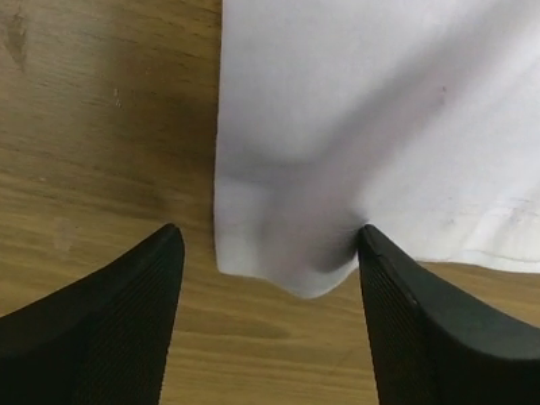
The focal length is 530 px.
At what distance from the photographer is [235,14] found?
0.127 metres

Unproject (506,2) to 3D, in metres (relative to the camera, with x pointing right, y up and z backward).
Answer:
(0.061, 0.052, -0.131)

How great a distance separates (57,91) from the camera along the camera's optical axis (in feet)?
0.442

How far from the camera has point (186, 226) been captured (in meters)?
0.162

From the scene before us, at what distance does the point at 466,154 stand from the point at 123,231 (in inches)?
4.16

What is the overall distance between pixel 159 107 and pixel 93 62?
20mm

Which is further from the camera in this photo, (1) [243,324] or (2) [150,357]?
(1) [243,324]

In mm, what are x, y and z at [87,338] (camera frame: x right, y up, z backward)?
(-28, -21, -84)

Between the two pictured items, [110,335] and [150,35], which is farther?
[150,35]

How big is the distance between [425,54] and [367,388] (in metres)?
0.138

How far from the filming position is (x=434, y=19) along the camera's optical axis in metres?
0.132

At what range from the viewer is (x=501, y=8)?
132mm

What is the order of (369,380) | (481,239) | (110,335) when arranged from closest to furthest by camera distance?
(110,335)
(481,239)
(369,380)

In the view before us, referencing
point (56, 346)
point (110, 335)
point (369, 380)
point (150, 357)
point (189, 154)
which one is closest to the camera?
point (56, 346)

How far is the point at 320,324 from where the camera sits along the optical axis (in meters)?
0.192

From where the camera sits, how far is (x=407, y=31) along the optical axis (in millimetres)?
133

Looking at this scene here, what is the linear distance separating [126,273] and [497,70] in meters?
0.110

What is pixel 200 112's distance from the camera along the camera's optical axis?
0.465ft

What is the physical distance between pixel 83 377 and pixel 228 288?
0.316 feet

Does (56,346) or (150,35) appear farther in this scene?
(150,35)

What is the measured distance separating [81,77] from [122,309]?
6.4cm

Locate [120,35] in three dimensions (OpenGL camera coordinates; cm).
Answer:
(-3.6, 4.1, -12.8)

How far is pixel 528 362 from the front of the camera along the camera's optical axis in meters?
0.045
